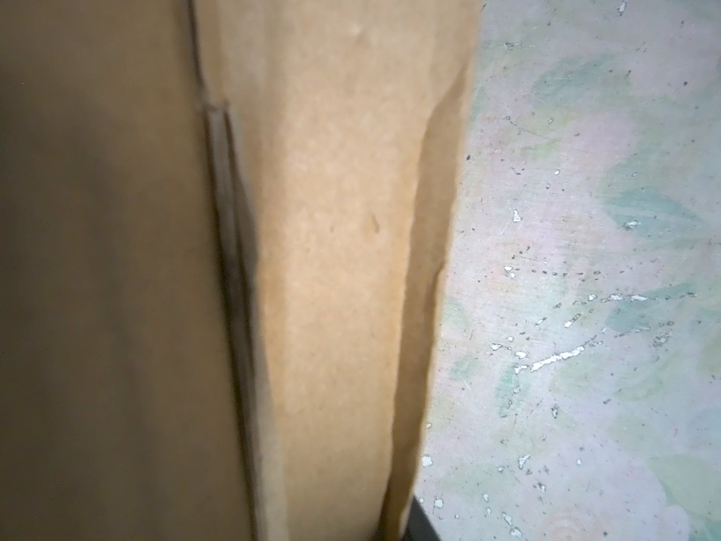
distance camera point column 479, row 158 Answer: 21.4 cm
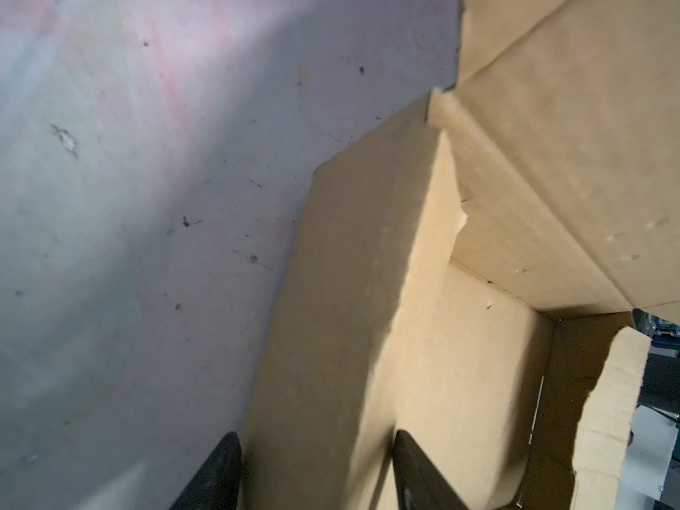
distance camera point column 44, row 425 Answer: 7.2 cm
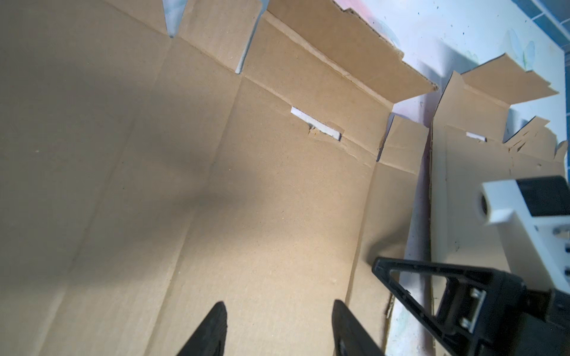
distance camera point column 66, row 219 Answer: 12.2 cm
